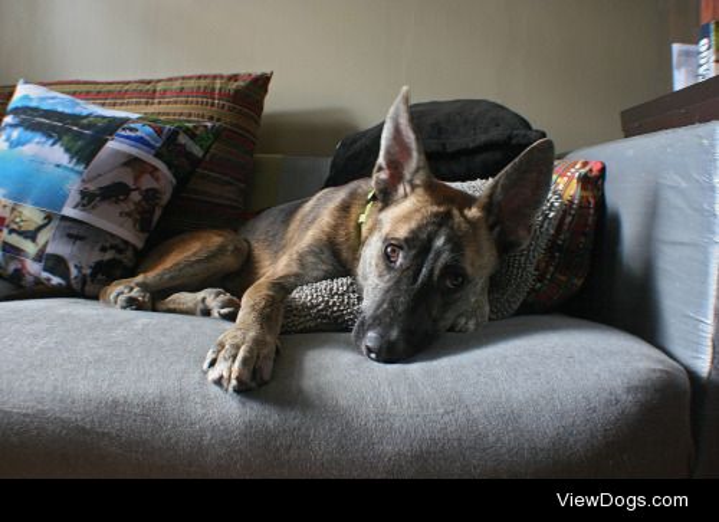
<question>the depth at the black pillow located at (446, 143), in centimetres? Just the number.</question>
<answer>123</answer>
